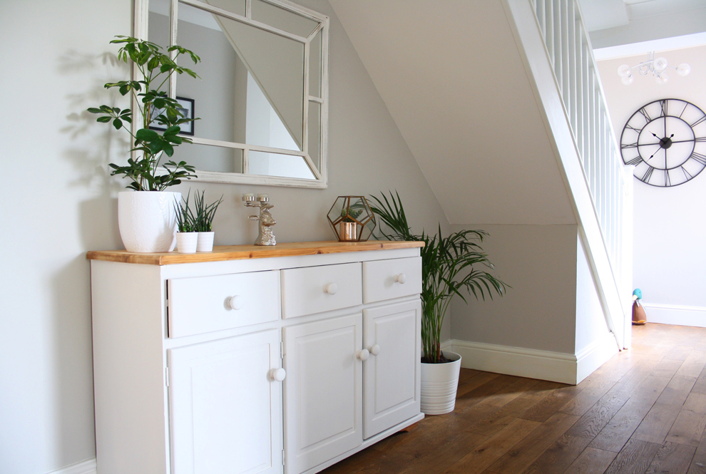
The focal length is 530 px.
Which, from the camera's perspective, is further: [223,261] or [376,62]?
[376,62]

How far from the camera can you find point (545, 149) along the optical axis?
2.54m

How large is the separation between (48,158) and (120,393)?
27.8 inches

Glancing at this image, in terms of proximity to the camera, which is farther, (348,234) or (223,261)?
(348,234)

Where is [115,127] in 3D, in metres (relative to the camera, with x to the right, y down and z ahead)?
(-0.70, -0.32, 1.57)

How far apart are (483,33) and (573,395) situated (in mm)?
1796

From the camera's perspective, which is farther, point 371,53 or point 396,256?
point 371,53

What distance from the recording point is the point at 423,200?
305 centimetres

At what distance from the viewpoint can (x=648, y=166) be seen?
4770mm

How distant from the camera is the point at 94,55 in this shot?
5.27 feet

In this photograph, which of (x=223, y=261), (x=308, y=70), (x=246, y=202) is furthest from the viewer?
(x=308, y=70)

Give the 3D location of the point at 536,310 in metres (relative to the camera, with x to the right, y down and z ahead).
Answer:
(1.04, 0.42, 2.98)

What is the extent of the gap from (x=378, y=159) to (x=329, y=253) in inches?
41.3

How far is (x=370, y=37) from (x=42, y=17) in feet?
4.61

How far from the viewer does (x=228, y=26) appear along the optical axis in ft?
6.57

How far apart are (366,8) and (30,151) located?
1.52 m

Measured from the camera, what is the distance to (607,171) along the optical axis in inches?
130

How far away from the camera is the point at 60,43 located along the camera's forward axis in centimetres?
154

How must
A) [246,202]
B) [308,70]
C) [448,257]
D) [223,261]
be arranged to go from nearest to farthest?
[223,261]
[246,202]
[308,70]
[448,257]

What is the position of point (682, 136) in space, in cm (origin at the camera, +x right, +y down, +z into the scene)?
(287, -88, 460)

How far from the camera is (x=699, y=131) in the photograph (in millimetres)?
4523

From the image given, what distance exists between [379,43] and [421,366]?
152 centimetres

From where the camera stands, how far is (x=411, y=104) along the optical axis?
106 inches
